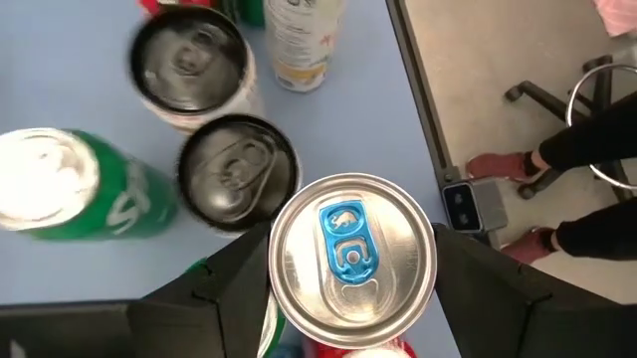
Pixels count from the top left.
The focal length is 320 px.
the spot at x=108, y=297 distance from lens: 26 cm
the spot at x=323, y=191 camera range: 10 cm
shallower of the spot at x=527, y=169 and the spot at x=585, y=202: The spot at x=527, y=169
